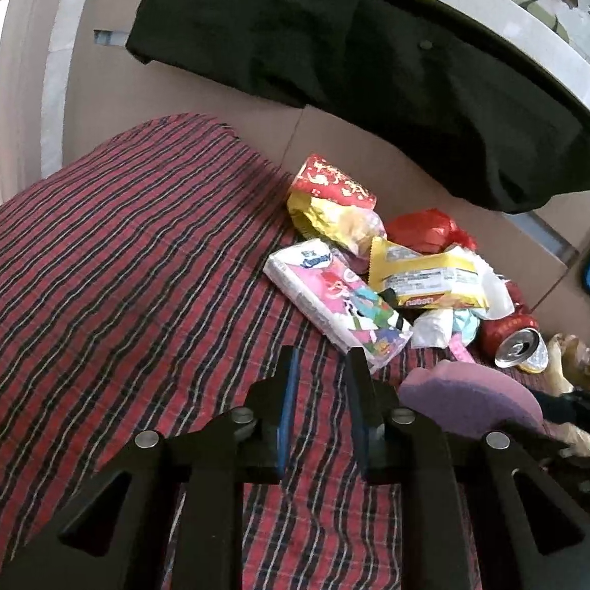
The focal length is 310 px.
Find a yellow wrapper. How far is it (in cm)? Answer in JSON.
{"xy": [445, 279], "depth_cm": 23.9}
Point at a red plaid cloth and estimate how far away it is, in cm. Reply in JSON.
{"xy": [113, 304], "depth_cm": 16.4}
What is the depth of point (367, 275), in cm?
30.0
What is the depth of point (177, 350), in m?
0.163
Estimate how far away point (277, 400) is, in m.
0.086
